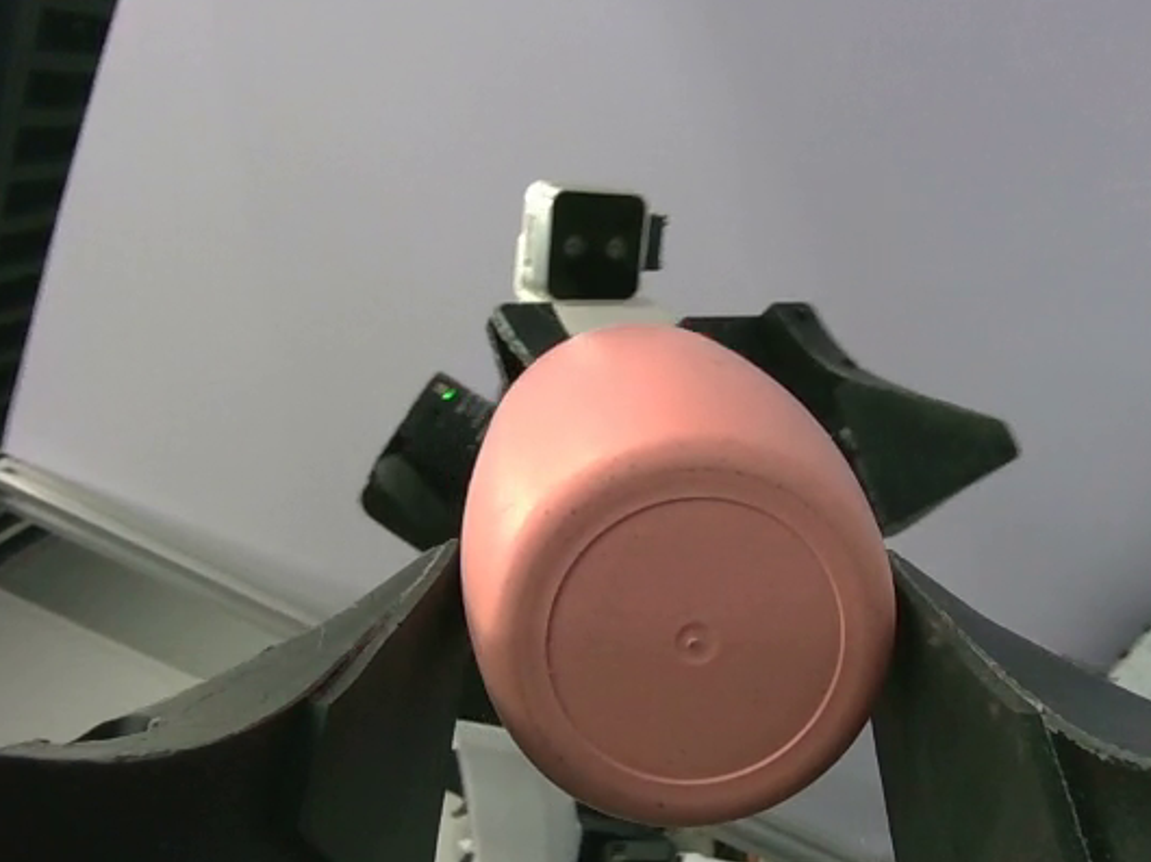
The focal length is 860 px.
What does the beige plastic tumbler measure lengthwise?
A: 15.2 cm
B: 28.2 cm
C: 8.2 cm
C
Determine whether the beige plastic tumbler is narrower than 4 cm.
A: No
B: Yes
A
